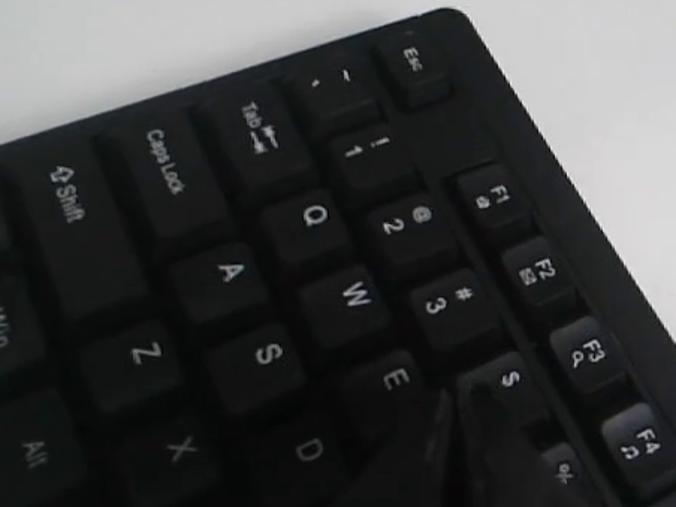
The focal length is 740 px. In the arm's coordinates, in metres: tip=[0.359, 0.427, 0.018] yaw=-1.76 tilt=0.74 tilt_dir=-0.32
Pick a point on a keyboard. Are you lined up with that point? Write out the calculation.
Keyboard: pixel (222, 269)
Spot straight below the gripper: (444, 487)
Offset right in the picture ≈ -0.043 m
Offset up in the picture ≈ 0.039 m
Picture right, in the arm's axes = (cos(yaw), sin(yaw)) = (cos(-1.76), sin(-1.76)) = (-0.188, -0.982)
Picture up, in the arm's axes = (-sin(yaw), cos(yaw)) = (0.982, -0.188)
Move = offset right × picture right + offset up × picture up = -0.043 × (-0.188, -0.982) + 0.039 × (0.982, -0.188) = (0.046, 0.035) m
Target = tip + move = (0.359, 0.427) + (0.046, 0.035) = (0.405, 0.462) m
Distance to move = √(0.046² + 0.035²) = 0.058 m
Lined up (within 0.02 m)? 0.058 ≥ 0.02, so no
